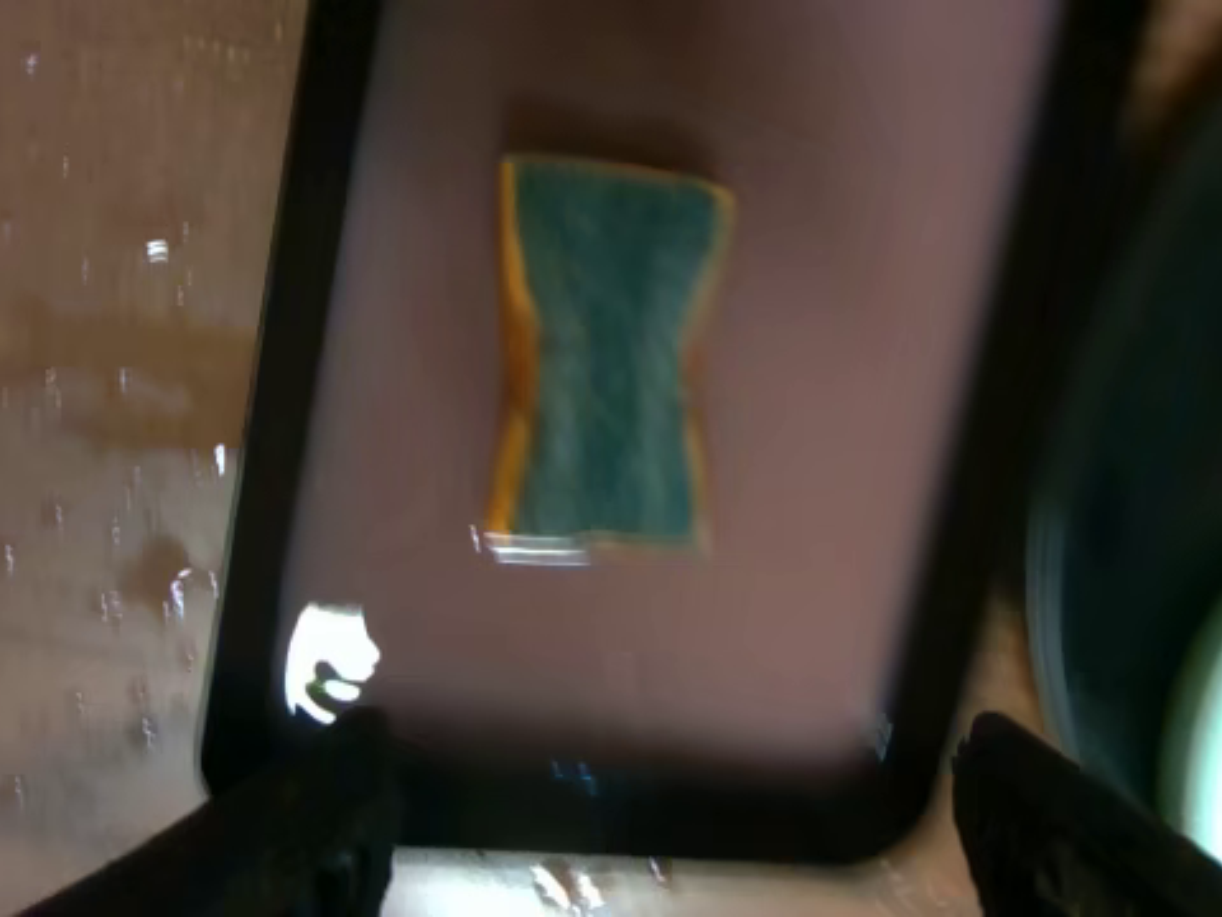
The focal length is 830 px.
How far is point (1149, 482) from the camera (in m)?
0.268
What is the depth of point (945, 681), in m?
0.264
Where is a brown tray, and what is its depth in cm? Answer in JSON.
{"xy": [849, 383], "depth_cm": 23.7}
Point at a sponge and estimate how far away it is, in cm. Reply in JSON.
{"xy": [604, 355], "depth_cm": 19.4}
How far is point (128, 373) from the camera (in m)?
0.196
